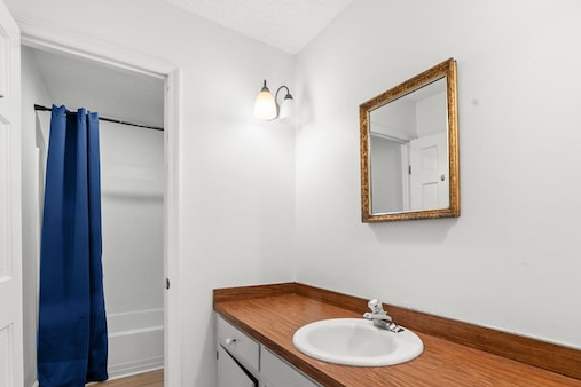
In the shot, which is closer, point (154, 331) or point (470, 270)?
point (470, 270)

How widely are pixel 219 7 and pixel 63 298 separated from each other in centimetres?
215

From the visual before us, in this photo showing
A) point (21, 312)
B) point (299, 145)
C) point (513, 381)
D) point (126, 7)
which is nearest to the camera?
point (513, 381)

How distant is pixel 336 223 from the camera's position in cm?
179

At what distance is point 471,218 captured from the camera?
3.60ft

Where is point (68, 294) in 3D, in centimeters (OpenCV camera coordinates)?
(-153, 71, 238)

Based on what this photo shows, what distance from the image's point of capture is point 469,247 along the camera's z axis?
110cm

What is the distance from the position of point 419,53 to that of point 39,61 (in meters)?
2.42

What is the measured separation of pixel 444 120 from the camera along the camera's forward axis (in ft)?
3.99

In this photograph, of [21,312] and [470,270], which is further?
[21,312]

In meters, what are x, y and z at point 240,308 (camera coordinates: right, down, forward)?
(-0.25, 0.59, 1.67)

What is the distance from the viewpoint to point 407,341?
1067 mm

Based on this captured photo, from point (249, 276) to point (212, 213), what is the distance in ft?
1.40

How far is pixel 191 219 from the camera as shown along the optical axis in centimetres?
181

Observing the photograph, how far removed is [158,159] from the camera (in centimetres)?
334

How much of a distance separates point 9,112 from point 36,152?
4.53ft

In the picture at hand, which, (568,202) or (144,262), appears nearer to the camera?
(568,202)

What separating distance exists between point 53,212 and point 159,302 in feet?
4.03

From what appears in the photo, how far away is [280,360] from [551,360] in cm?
82

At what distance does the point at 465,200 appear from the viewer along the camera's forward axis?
112 cm

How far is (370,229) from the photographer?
5.08ft

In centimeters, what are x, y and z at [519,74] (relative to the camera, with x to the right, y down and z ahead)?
(72, -37, 100)

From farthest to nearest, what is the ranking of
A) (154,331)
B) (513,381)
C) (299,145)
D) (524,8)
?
(154,331), (299,145), (524,8), (513,381)
